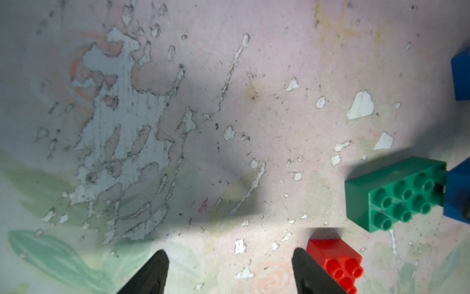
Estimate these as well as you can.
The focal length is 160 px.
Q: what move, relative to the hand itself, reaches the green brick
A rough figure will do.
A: 112 mm right, 21 mm up and 25 mm forward
